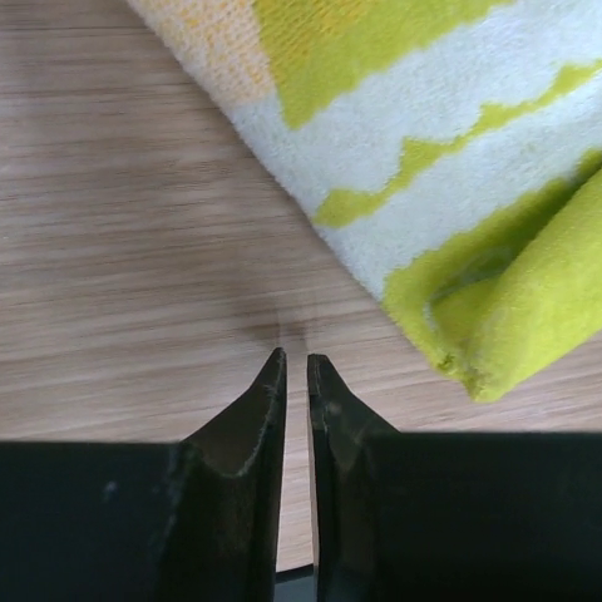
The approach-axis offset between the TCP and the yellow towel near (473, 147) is 1.0in.
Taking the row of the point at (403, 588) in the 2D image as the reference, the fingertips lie above it.
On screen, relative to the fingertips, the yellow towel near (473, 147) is higher.
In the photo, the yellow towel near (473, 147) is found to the right of the gripper.
